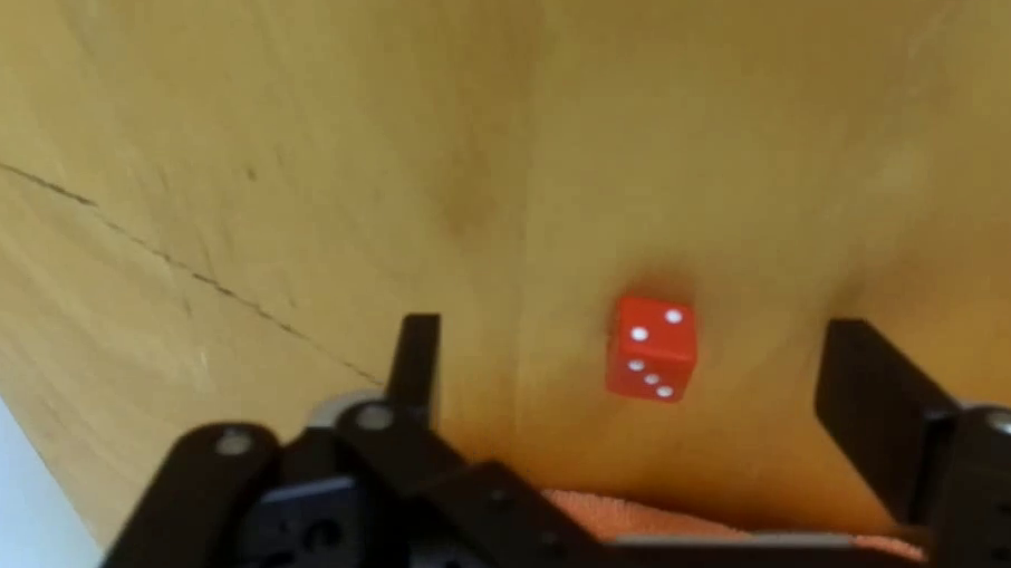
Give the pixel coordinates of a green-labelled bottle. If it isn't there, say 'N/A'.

N/A

teleop here, will the die fit between the pads at 0.03 metres open? (Y/N)
If it isn't there, say 'N/A'.

Y.

